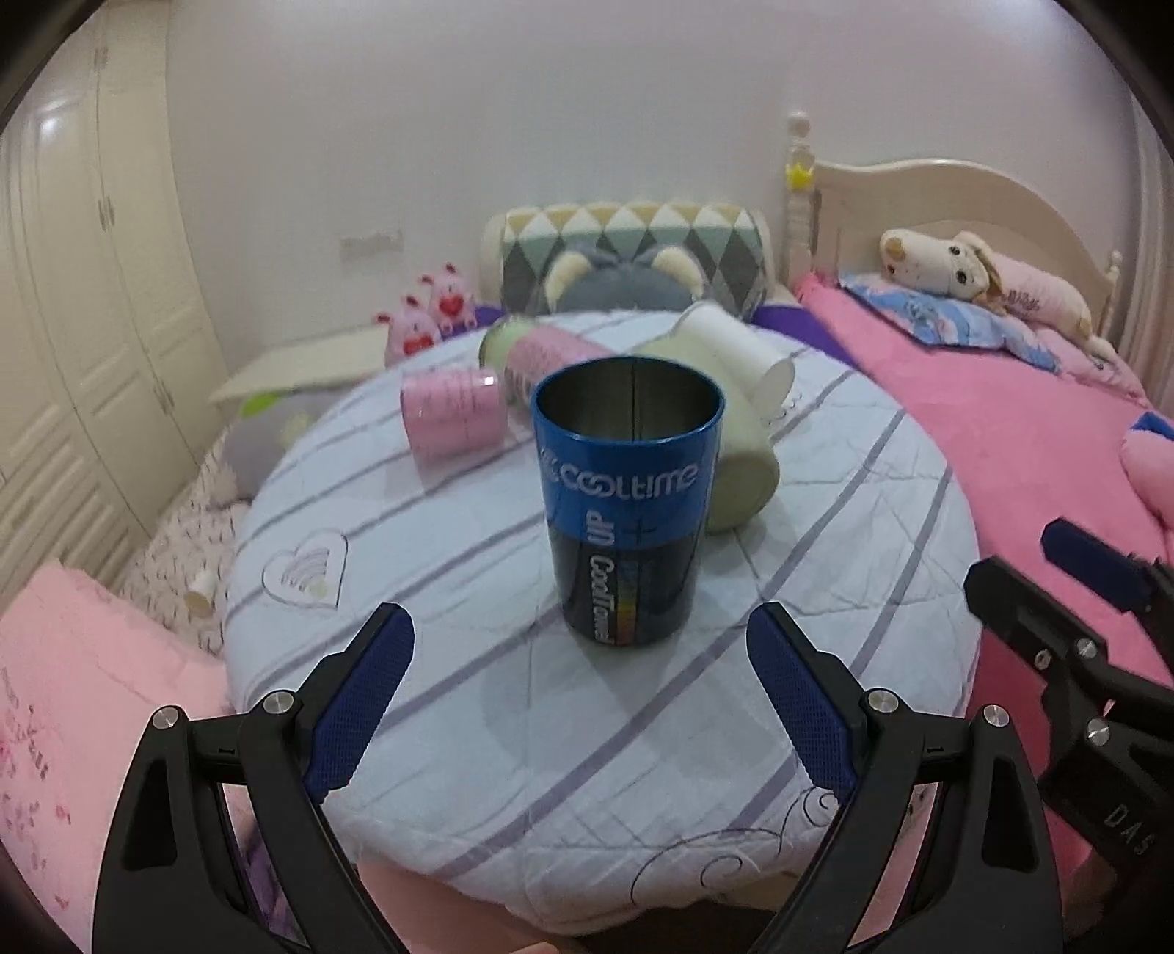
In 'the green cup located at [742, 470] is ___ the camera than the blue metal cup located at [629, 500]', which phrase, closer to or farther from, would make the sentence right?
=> farther from
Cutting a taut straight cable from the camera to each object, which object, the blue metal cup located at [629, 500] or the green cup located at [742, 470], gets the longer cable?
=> the green cup
